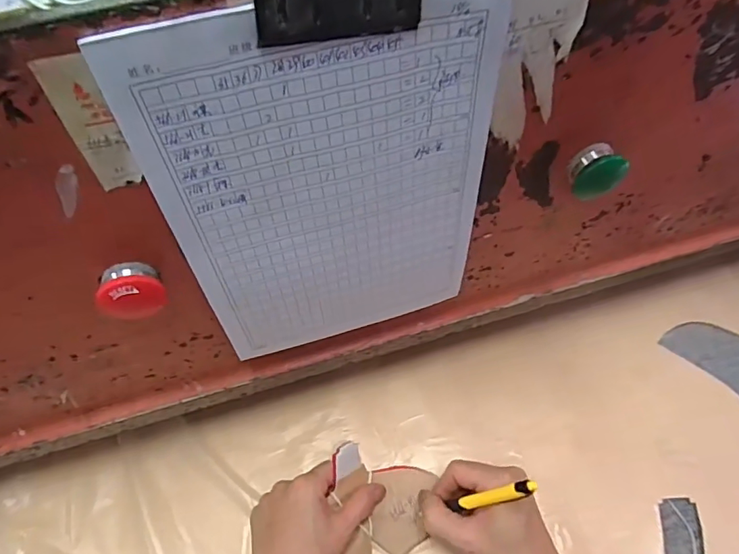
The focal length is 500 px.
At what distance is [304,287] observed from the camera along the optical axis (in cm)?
35.2

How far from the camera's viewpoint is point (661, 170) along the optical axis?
1.304 ft

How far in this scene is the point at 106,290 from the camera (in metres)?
0.294

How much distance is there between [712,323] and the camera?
1.880 ft

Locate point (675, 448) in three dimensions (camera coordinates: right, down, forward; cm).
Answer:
(29.3, 16.4, 49.4)

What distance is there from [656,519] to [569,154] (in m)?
0.344

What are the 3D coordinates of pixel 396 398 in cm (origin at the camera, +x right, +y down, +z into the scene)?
(2.9, 13.1, 54.7)

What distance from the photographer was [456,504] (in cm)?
42.8

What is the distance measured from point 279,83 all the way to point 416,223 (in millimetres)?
140

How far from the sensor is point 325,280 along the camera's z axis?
1.157 ft

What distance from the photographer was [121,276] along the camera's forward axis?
306 mm

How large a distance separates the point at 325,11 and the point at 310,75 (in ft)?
0.101

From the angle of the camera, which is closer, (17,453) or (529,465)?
(17,453)

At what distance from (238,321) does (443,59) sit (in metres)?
0.221

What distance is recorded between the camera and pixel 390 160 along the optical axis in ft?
0.956

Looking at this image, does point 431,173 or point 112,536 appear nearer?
point 431,173

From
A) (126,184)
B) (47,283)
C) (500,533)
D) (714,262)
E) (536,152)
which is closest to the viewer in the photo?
(126,184)

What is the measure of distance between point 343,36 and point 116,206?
151mm

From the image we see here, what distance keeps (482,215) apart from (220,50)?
226mm

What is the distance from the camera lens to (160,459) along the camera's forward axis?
1.621ft

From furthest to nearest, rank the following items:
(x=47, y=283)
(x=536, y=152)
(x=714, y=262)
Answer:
(x=714, y=262) → (x=536, y=152) → (x=47, y=283)

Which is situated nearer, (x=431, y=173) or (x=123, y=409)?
(x=431, y=173)

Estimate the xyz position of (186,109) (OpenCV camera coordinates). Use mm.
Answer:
(-86, -78, 231)
